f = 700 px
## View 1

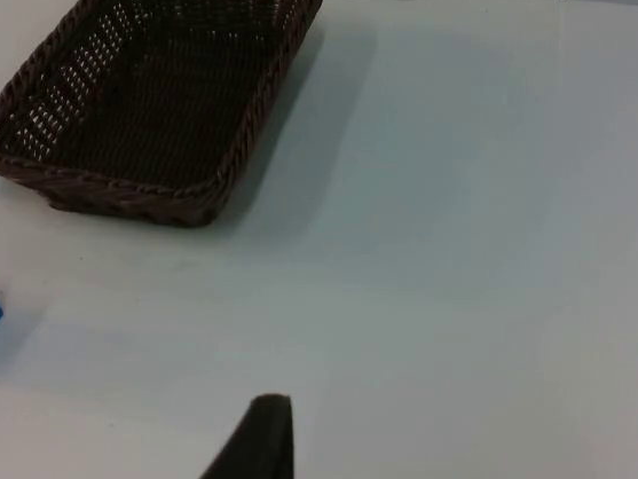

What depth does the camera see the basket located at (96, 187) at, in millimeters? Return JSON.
{"estimate_mm": 475}
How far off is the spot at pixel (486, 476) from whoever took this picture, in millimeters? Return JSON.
{"estimate_mm": 391}
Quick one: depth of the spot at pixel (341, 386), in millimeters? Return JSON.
{"estimate_mm": 431}
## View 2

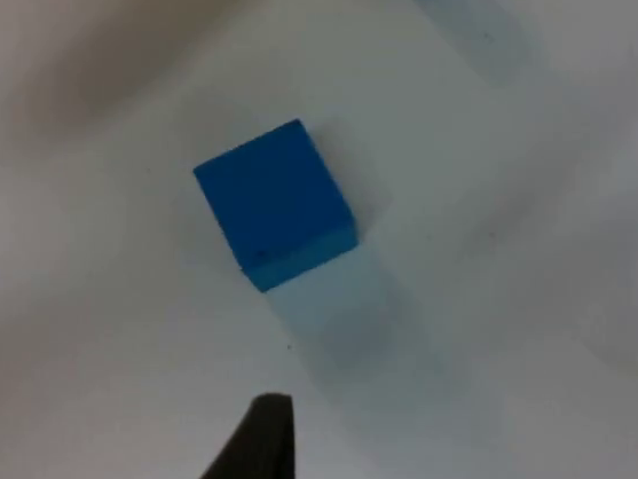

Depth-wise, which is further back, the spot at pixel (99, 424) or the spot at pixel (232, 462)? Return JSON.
{"estimate": "spot at pixel (99, 424)"}
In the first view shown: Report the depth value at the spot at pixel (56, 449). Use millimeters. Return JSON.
{"estimate_mm": 410}
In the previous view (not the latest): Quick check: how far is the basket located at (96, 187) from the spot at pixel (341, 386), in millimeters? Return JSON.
{"estimate_mm": 213}
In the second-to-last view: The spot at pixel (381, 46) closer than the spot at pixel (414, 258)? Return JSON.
{"estimate": false}
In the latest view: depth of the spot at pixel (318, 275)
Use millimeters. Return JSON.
{"estimate_mm": 315}
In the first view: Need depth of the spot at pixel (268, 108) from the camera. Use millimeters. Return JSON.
{"estimate_mm": 531}
